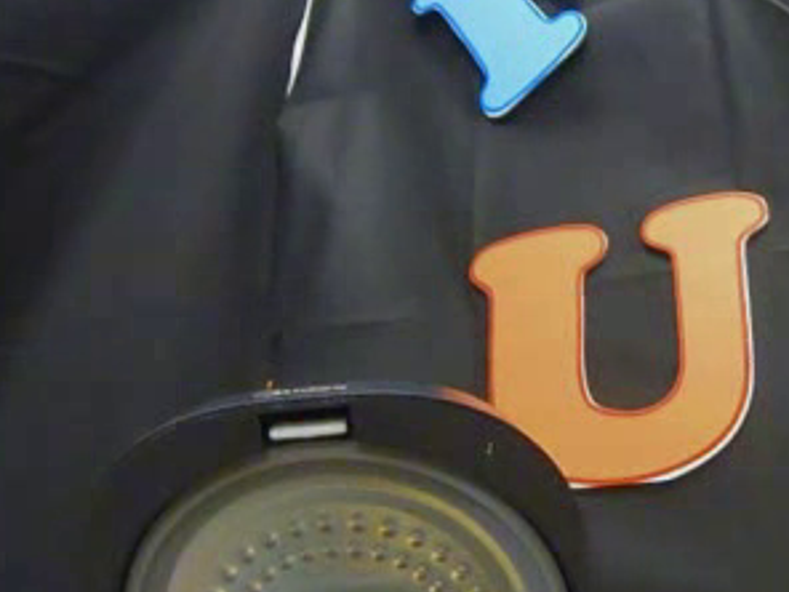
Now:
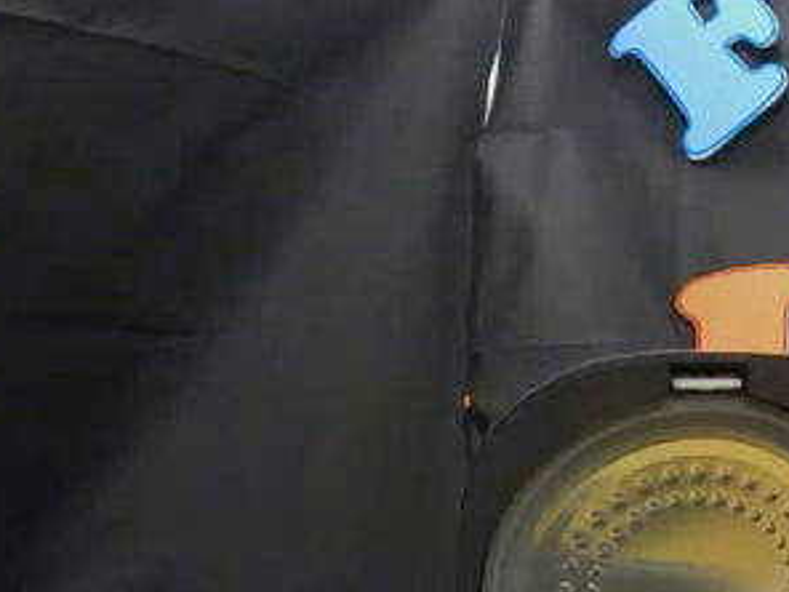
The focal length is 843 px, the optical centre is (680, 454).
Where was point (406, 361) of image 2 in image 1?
[206, 351]
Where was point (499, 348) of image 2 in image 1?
[296, 328]
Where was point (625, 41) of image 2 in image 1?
out of view
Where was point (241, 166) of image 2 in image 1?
[32, 165]
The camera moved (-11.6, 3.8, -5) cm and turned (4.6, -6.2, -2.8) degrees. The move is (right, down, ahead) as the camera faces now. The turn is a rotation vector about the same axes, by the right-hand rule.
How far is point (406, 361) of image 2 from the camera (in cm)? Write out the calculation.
Same point in image 1: (206, 351)
Lens distortion: too large to triangulate
Depth ≈ 97.4 cm
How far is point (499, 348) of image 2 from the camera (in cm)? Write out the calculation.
Same point in image 1: (296, 328)
Lens distortion: too large to triangulate
Depth ≈ 100.5 cm
